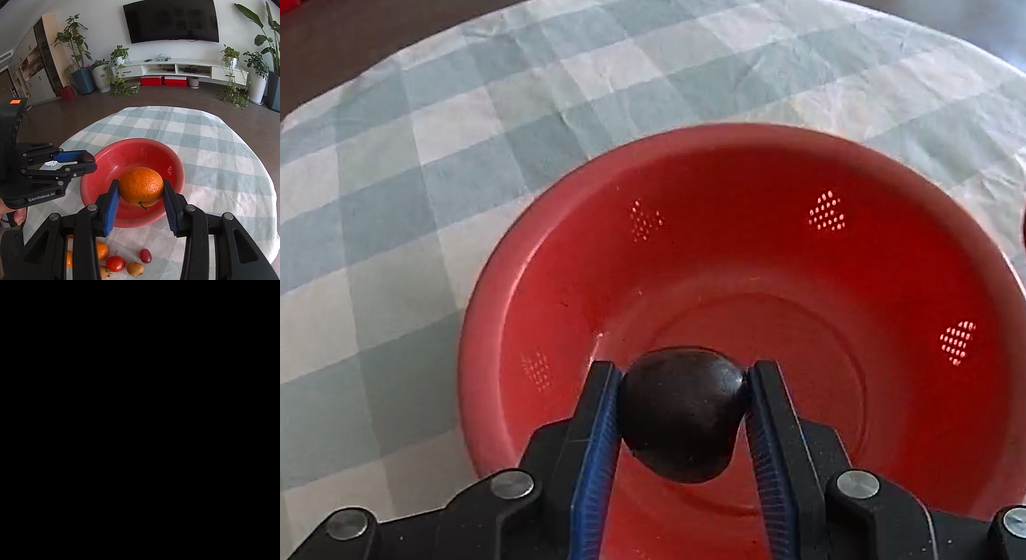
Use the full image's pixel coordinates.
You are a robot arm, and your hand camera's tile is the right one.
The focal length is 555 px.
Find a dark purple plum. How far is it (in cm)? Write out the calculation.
Position in the image: (682, 427)
Edge pixels: (620, 393), (737, 430)
Apparent size = sqrt((737 - 620)^2 + (430 - 393)^2) = 123 px
Actual size: about 2.5 cm
Depth = focal length * actual size / apparent size = 555 * 2.5 / 123 = 11.3 cm
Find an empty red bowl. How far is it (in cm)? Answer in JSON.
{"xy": [880, 239], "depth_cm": 22.6}
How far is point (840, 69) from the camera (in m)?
0.361
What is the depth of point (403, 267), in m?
0.260
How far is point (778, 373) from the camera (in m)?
0.113
